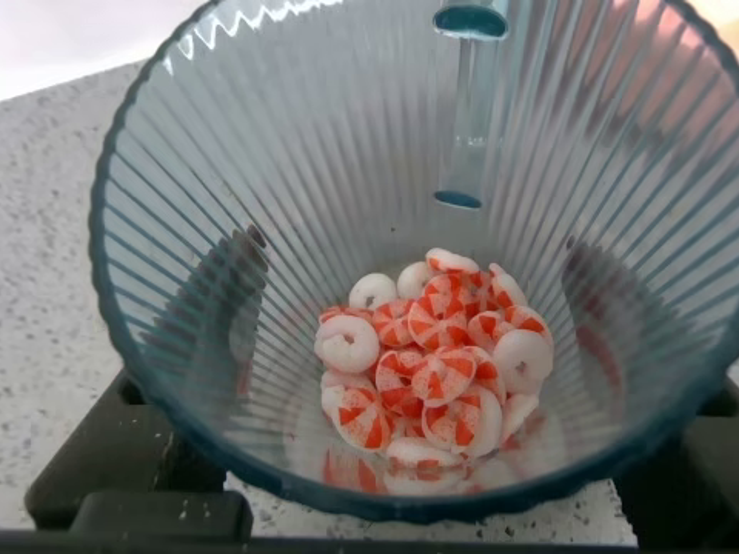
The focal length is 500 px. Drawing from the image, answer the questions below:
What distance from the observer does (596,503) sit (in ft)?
0.472

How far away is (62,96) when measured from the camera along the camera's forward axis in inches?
10.79

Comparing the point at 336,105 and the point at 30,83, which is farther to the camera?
the point at 30,83

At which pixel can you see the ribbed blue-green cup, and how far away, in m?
(344, 200), 0.144 m

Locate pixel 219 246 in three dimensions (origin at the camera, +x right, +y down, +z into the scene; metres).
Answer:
(-0.034, -0.007, 0.113)

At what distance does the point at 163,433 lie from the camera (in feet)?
0.243

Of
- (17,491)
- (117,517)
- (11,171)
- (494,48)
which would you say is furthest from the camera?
(11,171)

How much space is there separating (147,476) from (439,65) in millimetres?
109

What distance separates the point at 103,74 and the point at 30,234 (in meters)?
0.100

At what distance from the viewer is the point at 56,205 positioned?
0.791ft

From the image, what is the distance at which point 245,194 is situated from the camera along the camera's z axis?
12.0 cm

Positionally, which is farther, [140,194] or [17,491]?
[17,491]

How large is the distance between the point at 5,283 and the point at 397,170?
0.657 feet

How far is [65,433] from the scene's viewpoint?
0.629 feet

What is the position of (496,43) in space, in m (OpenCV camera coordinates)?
(0.030, -0.055, 0.117)

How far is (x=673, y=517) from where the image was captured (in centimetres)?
7.6

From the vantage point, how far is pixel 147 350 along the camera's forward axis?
0.264 ft

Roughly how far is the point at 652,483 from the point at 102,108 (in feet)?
0.950
